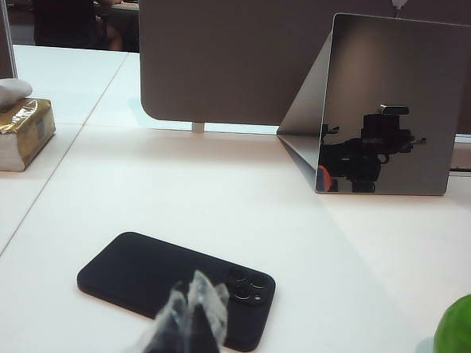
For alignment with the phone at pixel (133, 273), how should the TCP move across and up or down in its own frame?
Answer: 7.1 centimetres to the left, 15.5 centimetres down.
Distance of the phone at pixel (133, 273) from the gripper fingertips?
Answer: Approximately 24.1 centimetres.
